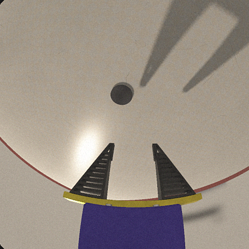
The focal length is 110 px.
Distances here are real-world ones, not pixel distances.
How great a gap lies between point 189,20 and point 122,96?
0.108 metres

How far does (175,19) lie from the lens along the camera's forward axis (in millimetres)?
60

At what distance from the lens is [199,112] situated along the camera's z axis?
0.122 metres

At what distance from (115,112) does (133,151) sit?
8.3cm

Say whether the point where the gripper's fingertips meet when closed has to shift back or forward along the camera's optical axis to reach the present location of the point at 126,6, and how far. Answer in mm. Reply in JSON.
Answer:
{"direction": "back", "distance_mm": 63}

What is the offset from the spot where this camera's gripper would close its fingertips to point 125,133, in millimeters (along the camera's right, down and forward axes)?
(-9, -10, 38)

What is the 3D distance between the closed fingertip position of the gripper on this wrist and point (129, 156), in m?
0.086

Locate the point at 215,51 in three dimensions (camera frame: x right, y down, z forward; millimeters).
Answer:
(92, -77, 69)

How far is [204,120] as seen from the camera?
12.9 cm

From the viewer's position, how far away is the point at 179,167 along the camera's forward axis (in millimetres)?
220

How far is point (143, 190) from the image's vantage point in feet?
1.167

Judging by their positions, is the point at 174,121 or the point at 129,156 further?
the point at 129,156

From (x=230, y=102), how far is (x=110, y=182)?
35.6 centimetres

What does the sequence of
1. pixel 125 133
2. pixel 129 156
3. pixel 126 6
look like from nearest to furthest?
pixel 126 6 → pixel 125 133 → pixel 129 156

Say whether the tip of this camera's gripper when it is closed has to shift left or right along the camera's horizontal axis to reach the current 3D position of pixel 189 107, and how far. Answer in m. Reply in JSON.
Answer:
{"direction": "right", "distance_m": 0.071}

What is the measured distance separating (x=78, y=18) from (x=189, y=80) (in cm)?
13.1

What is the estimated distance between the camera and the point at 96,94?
4.83 inches

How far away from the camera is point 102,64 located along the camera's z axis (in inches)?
3.89

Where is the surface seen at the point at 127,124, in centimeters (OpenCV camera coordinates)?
(0.4, 0.0, 14.8)

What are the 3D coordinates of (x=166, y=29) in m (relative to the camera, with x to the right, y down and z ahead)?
(0.036, -0.085, 0.068)

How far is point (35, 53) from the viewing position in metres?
0.086

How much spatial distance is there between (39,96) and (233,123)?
31.2cm

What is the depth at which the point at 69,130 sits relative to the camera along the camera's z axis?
16.9cm

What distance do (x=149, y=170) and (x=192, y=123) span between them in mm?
148

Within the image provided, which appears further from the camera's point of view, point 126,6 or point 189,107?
point 189,107

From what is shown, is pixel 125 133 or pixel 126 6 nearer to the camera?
pixel 126 6

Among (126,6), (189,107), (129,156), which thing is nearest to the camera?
(126,6)
